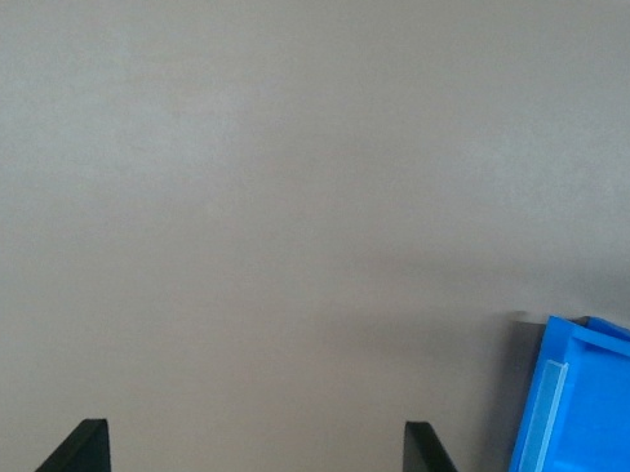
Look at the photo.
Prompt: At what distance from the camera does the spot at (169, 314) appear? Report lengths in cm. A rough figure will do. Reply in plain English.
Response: Around 58 centimeters.

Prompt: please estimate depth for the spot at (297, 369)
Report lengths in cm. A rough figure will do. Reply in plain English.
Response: 59 centimeters.

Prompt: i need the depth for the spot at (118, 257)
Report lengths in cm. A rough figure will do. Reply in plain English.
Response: It's about 57 centimeters away.

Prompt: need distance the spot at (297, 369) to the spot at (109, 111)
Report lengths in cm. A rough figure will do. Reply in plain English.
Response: Just about 37 centimeters.

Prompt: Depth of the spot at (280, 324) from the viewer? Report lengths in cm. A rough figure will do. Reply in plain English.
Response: It's roughly 58 centimeters from the lens.

